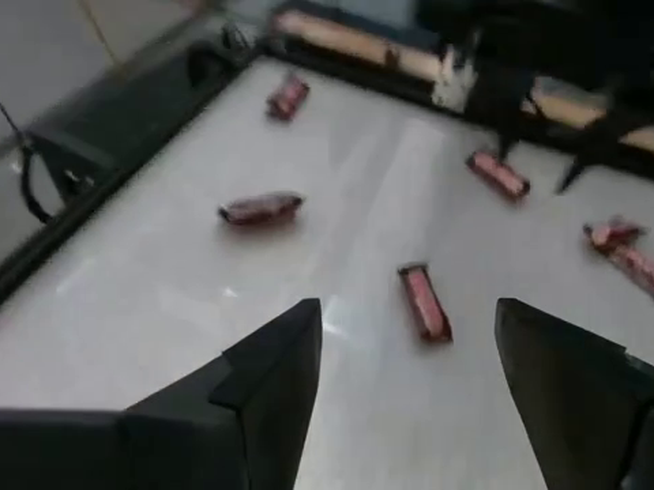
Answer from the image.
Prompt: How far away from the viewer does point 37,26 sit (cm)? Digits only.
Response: 212.0

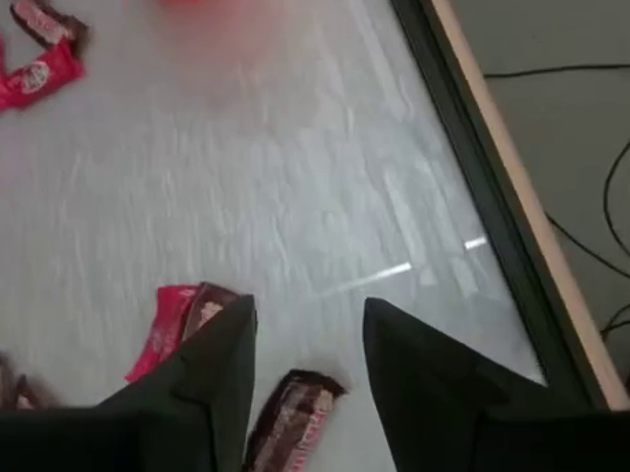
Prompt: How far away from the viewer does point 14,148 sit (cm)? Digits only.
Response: 39.3

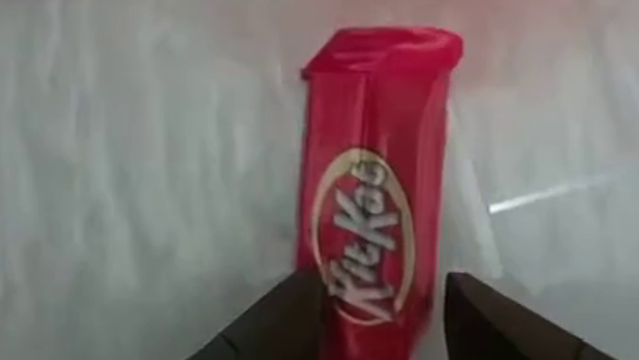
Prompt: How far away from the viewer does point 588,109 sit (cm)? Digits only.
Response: 11.7

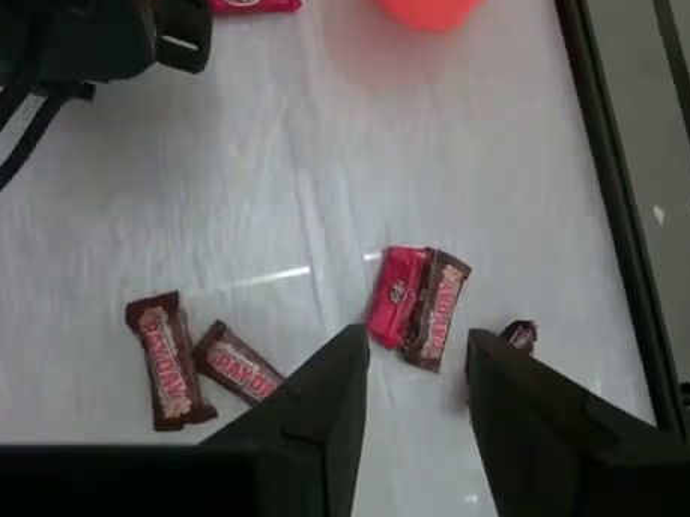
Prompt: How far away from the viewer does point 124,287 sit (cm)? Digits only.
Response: 36.2

